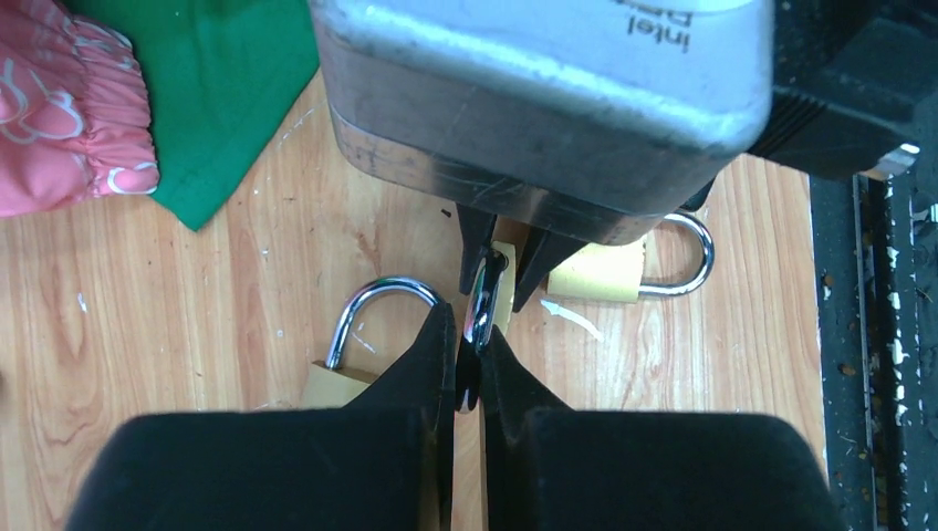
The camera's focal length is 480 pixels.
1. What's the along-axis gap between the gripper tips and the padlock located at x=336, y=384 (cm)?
Around 0.9cm.
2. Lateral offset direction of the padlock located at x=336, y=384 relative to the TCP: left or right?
Left.
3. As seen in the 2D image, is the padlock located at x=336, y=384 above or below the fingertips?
Below.
